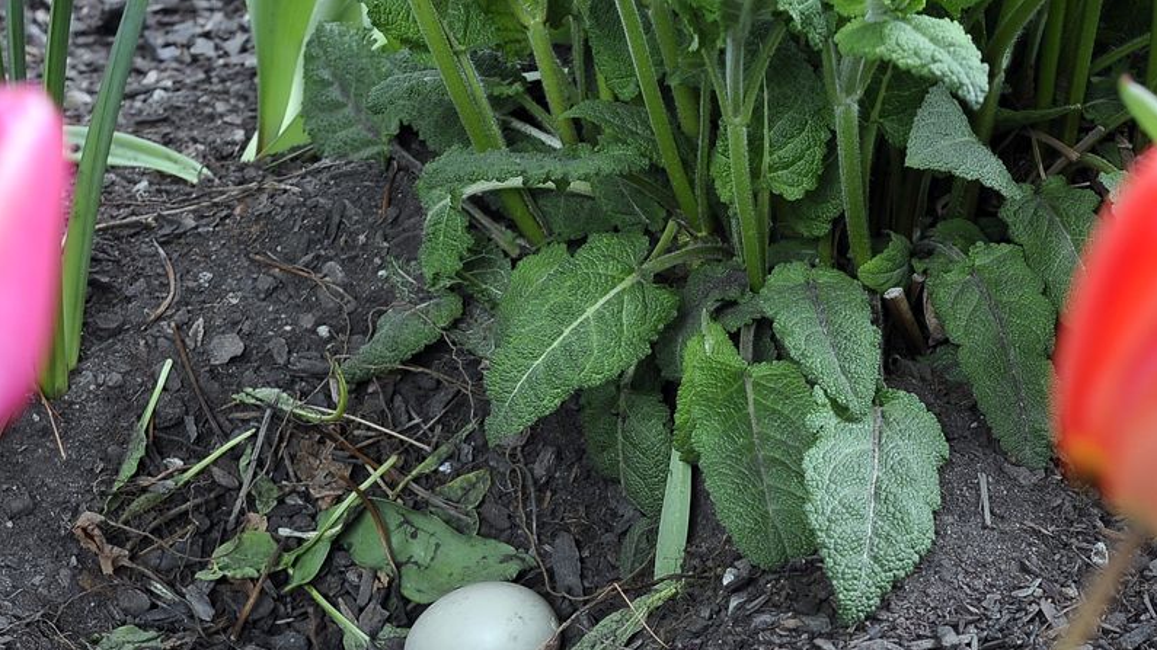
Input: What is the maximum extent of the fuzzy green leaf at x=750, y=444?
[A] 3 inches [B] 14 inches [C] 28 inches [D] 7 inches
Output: A
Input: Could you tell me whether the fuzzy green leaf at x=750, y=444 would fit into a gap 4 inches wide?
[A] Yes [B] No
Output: A
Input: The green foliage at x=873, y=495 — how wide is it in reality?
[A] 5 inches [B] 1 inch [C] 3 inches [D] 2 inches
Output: D
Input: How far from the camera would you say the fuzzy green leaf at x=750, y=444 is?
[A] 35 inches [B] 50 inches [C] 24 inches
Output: A
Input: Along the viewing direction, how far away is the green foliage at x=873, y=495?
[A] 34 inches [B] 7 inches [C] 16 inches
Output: A
